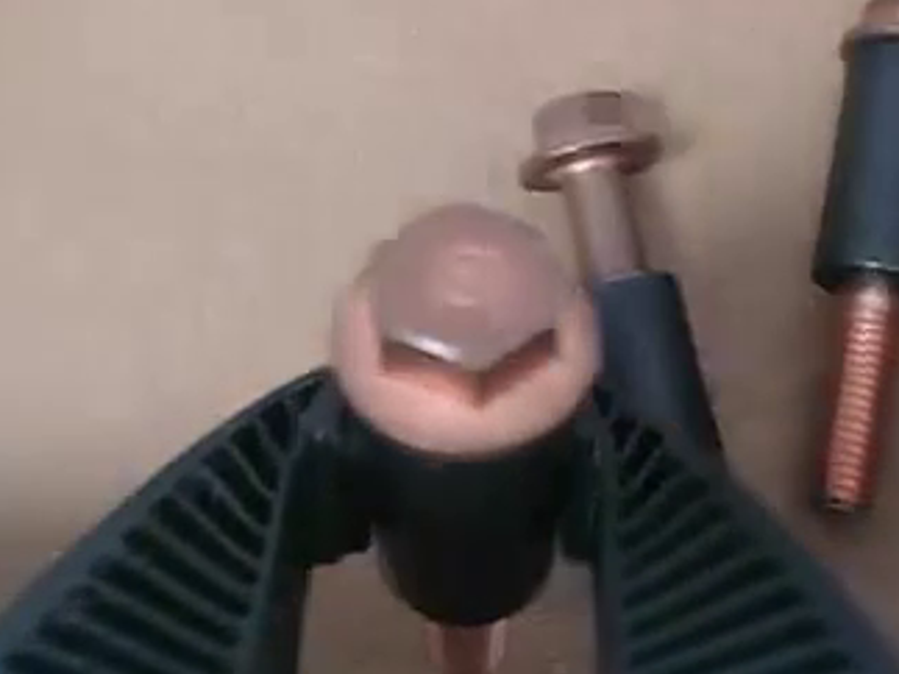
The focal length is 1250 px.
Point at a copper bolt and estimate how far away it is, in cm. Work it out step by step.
Location: (594, 137)
Edge pixels: (578, 250), (601, 90)
Apparent size = √((601 − 578)² + (250 − 90)²) = 162 px
Physical size ≈ 2.3 cm
Depth = focal length × physical size ÷ apparent size = 1250 × 2.3 ÷ 162 = 17.7 cm
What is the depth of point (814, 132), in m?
0.190
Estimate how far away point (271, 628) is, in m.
0.094
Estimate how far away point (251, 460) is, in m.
0.110
